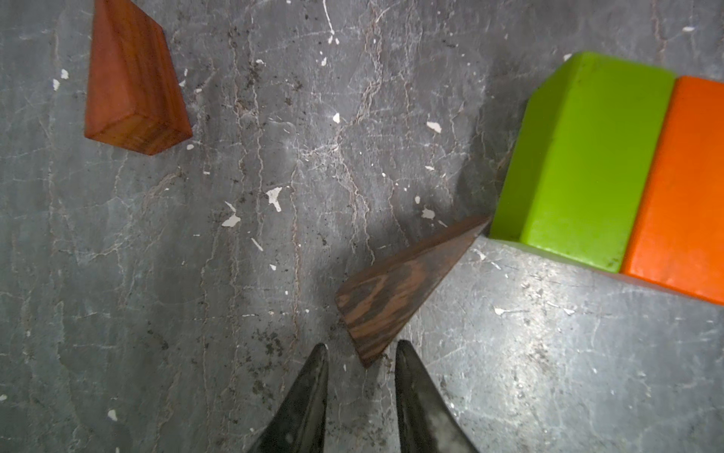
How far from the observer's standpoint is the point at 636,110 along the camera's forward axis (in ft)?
0.25

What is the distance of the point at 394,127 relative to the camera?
0.11 meters

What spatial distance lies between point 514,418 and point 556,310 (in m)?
0.04

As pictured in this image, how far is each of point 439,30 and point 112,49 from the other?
5.39 inches

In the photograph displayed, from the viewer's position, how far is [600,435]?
100mm

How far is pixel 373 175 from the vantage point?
11.5 centimetres

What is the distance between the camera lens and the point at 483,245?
0.354 ft

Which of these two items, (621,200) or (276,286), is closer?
(621,200)

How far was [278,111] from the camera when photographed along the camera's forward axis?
0.12 m

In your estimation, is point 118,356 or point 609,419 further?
point 118,356

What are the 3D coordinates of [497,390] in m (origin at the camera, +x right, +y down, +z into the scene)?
(0.056, 0.068, 0.105)

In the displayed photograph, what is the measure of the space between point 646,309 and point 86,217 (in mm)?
260

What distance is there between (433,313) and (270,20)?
0.492 feet

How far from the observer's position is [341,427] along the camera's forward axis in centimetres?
11.2

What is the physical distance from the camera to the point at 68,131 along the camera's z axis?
5.30 inches

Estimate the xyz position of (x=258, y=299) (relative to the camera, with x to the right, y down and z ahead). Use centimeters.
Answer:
(-4.8, 3.6, 11.8)

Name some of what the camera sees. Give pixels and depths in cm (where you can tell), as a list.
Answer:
- dark brown wedge (399, 291): 8.2 cm
- green brick (588, 156): 7.8 cm
- orange brick (681, 188)
